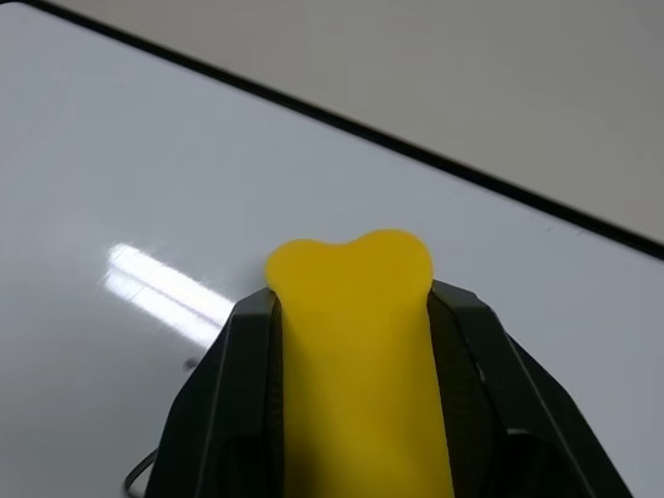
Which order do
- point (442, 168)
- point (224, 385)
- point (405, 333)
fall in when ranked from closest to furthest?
point (224, 385), point (405, 333), point (442, 168)

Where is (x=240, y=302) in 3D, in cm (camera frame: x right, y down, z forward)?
(-1.7, 1.0, 9.0)

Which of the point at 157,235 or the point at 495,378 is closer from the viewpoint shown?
the point at 495,378

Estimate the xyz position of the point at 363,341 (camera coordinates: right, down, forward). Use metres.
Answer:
(0.006, 0.017, 0.090)

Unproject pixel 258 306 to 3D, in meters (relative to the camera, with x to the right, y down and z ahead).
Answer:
(-0.013, 0.010, 0.085)

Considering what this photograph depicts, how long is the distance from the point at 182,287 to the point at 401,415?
61 millimetres

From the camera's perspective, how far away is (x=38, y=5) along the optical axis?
151 millimetres

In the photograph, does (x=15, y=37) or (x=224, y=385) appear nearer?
(x=224, y=385)

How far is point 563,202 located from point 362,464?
9.0cm

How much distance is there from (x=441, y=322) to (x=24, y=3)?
6.48 inches

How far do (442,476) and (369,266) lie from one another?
1.57 inches

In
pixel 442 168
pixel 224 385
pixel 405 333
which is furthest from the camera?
pixel 442 168

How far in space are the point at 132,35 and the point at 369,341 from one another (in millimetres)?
121

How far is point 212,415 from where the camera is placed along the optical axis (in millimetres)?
62

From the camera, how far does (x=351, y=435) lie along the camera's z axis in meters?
0.085

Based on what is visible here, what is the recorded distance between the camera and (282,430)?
0.078 metres

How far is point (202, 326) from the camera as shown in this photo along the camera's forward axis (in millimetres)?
113

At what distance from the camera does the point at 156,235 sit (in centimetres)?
12.0

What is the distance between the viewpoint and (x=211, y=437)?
0.060 metres

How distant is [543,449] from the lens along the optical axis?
6.2cm

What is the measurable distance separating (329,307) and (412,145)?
61 millimetres

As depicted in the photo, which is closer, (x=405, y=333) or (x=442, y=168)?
(x=405, y=333)

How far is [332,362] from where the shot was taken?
89mm
